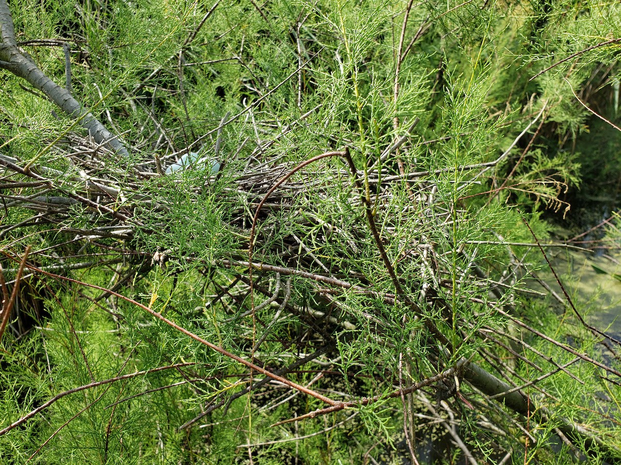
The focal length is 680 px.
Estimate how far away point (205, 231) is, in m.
0.895
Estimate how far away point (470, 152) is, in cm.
78.7
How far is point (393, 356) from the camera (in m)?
0.876
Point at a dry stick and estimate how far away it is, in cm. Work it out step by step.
Location: (193, 337)
Opposite edges: (29, 264), (335, 403)
Size in the image = √((335 − 29)² + (403 − 264)²) = 336 px
Actual size ≈ 38.0 cm
Depth = focal length × actual size / size in the image = 680 × 38.0 / 336 = 76.9 cm
